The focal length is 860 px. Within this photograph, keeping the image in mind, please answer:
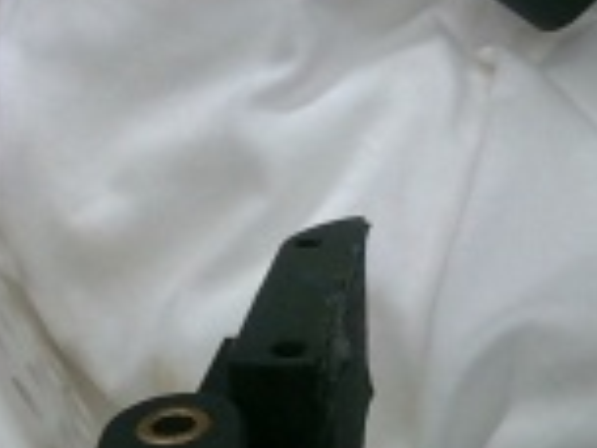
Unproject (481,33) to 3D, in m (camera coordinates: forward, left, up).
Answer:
(0.192, -0.042, 0.043)

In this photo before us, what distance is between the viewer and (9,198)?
0.198 m

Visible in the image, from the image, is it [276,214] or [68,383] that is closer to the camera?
[276,214]

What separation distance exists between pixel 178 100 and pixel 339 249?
0.099 meters

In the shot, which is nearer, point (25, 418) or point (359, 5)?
point (25, 418)

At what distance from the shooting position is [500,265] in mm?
145

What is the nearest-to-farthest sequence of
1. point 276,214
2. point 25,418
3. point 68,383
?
point 25,418 < point 276,214 < point 68,383

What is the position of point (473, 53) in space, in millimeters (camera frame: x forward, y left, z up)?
(188, -39, 38)

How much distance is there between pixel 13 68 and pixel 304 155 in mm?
69

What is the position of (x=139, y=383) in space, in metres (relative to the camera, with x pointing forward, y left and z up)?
(0.192, 0.034, -0.035)

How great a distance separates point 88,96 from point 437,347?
0.101 m

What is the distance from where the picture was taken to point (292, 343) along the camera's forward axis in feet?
0.264

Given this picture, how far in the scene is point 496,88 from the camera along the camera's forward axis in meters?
0.177

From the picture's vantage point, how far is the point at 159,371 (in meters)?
0.186

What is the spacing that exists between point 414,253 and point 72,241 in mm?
79

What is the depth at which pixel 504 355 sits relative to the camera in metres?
0.131

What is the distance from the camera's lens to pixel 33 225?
198 mm

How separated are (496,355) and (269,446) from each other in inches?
2.47

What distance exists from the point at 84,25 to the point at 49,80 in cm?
1.4

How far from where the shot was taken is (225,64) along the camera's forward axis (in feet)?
0.616

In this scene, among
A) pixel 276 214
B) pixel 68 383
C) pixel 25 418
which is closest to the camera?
pixel 25 418

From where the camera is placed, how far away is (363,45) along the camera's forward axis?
0.616 ft
